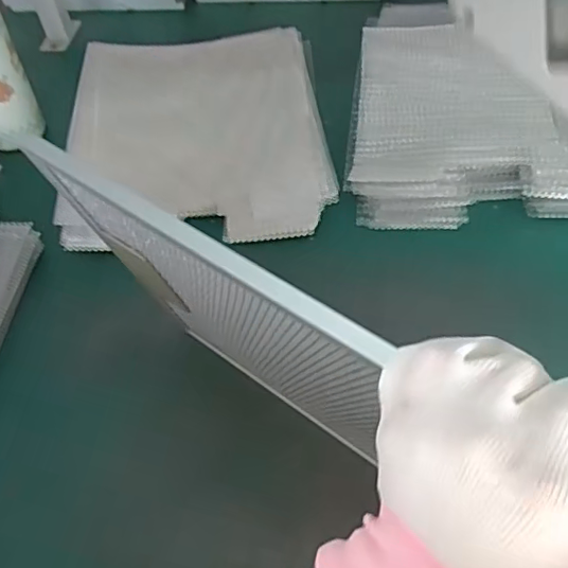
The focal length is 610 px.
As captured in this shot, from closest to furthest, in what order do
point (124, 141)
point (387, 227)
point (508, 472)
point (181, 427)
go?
point (508, 472) < point (181, 427) < point (387, 227) < point (124, 141)

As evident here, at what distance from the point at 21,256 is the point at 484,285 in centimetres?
44.3

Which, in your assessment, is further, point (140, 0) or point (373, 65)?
point (140, 0)

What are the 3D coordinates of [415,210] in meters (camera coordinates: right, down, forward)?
(0.133, -0.074, 0.609)

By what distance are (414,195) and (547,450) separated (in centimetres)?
45.8

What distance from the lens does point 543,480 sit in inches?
6.79

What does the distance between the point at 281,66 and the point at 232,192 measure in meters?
0.223

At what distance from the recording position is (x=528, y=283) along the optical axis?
558 mm

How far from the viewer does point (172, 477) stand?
544 mm

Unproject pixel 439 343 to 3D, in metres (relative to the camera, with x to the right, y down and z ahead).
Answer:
(0.053, 0.021, 0.208)

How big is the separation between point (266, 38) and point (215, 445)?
53.8 centimetres

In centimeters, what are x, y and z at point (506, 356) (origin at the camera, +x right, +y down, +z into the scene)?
(7.4, 2.4, 20.3)

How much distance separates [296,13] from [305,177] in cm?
40.7

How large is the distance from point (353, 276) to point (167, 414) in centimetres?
21.1

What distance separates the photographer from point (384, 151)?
62.6 cm

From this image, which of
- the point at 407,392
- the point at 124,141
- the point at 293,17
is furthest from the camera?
the point at 293,17

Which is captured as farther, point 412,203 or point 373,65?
point 373,65

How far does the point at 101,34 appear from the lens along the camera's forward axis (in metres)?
0.932

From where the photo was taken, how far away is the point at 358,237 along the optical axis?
600 mm

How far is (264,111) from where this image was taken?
28.07 inches

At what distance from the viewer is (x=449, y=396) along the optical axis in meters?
0.194

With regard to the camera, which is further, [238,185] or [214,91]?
[214,91]

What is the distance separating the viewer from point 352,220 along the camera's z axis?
614 mm
